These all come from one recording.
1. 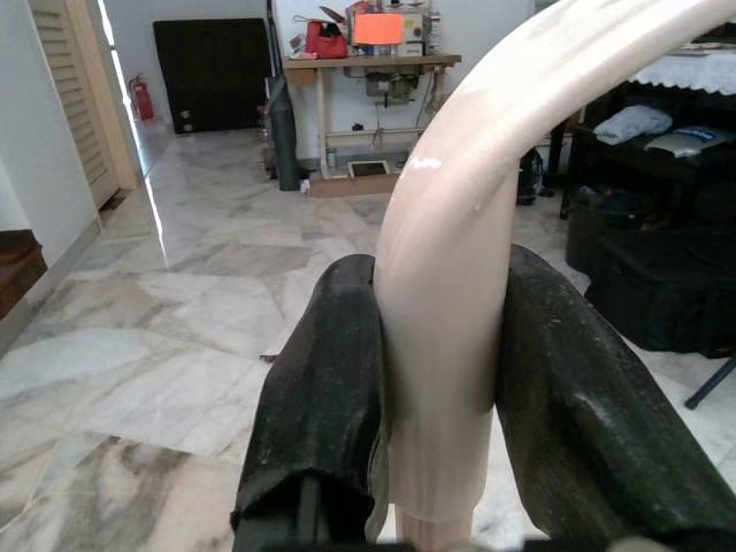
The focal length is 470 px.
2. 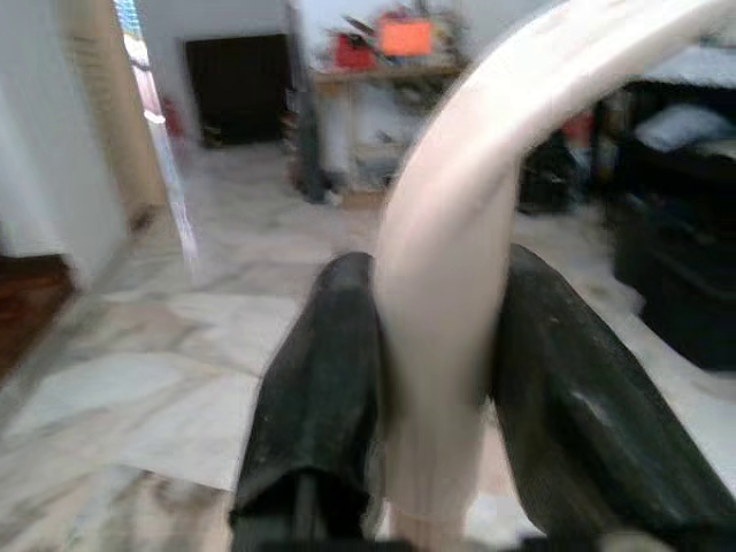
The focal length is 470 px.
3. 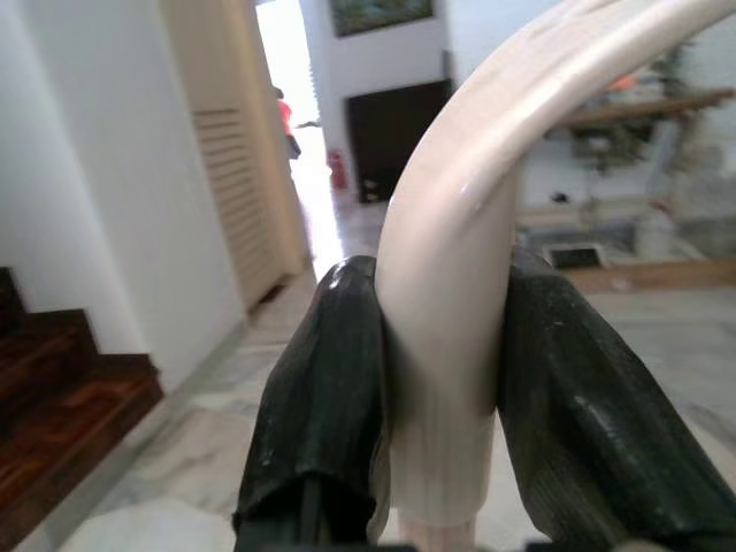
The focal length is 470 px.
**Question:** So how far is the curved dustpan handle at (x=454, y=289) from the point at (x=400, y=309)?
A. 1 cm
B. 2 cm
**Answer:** A

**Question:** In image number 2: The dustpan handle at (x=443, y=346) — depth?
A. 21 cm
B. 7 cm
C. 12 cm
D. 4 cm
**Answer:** B

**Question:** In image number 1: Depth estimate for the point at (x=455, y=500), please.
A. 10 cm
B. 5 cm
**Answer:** A

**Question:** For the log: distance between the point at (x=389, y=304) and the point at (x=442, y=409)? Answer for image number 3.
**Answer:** 2 cm.

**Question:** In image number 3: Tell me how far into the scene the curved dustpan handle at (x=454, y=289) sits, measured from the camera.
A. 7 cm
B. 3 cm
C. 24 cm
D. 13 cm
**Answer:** A

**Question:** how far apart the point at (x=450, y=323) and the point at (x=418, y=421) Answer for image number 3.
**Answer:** 2 cm.

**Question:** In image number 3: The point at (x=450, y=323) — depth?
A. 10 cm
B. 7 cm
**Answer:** B

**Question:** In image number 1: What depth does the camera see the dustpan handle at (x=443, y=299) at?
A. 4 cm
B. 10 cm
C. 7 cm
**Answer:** C

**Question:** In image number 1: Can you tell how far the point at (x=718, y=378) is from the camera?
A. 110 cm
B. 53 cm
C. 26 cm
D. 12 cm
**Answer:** A

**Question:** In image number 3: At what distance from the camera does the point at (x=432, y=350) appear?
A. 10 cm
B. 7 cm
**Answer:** B

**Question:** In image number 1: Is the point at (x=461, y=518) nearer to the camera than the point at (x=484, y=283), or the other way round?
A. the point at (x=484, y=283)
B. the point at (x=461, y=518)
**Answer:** A

